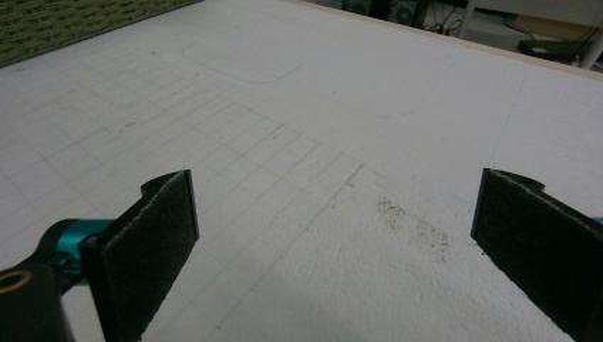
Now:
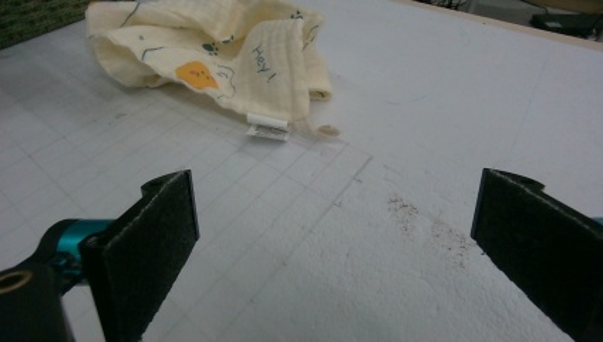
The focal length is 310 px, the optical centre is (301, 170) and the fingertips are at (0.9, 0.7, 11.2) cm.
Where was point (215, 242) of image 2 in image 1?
[219, 238]
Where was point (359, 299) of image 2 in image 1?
[350, 289]
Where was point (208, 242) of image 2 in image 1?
[212, 238]
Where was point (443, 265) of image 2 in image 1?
[426, 259]
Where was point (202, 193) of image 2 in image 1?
[206, 195]
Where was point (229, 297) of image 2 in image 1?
[231, 286]
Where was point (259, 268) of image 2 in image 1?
[259, 261]
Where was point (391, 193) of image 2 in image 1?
[381, 196]
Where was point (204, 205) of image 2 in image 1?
[207, 206]
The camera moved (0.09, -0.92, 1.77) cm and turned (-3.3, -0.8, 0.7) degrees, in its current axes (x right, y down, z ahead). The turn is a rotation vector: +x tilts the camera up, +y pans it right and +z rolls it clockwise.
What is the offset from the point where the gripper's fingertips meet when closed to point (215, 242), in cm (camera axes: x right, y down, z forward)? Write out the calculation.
In image 1: (219, 238)
Lens distortion: small
With the camera's turn undone = (219, 238) rotated by (3.3, 0.8, -0.7) degrees = (225, 220)
Disparity in y = 220 - 242 = -22 px
Pixels from centre = 220 - 170 = 50 px
Depth = (focal length × move down - pixels from centre × move ahead) / disparity = (310 × (-0.92) - 50 × 1.77) / (-22) = (-285.2 - 88.5) / (-22) = -373.7 / (-22) = 17.0 cm
Right of the camera = (x - centre x) × depth / focal length = (215 - 301) × 17.0 / 310 = -4.7 cm
Down from the camera = (y - centre y) × depth / focal length = (242 - 170) × 17.0 / 310 = 3.9 cm
From the fingertips = (right, down, depth) - fingertips = (-4.7, 3.9, 17.0) - (0.9, 0.7, 11.2) = (-5.6, 3.2, 5.8) cm
Would the fingertips close on that exact spot? no
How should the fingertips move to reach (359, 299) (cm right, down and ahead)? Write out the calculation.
In image 1: (350, 289)
Lens distortion: small
With the camera's turn undone = (350, 289) rotated by (3.3, 0.8, -0.7) degrees = (355, 269)
Disparity in y = 269 - 299 = -30 px
Pixels from centre = 269 - 170 = 99 px
Depth = (focal length × move down - pixels from centre × move ahead) / disparity = (310 × (-0.92) - 99 × 1.77) / (-30) = (-285.2 - 175.23) / (-30) = -460.43 / (-30) = 15.3 cm
Right of the camera = (x - centre x) × depth / focal length = (359 - 301) × 15.3 / 310 = 2.9 cm
Down from the camera = (y - centre y) × depth / focal length = (299 - 170) × 15.3 / 310 = 6.4 cm
From the fingertips = (right, down, depth) - fingertips = (2.9, 6.4, 15.3) - (0.9, 0.7, 11.2) = (2.0, 5.7, 4.1) cm
Would the fingertips close on that exact spot? no
